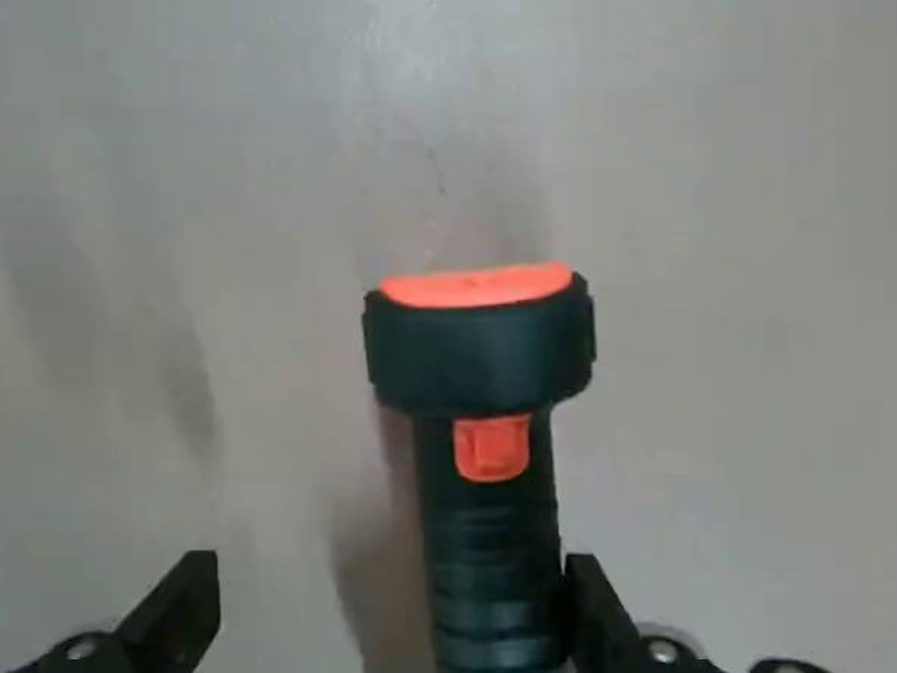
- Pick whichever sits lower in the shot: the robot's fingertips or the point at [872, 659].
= the point at [872, 659]
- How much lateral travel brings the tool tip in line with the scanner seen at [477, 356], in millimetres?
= right: 19
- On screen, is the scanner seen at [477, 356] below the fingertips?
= no
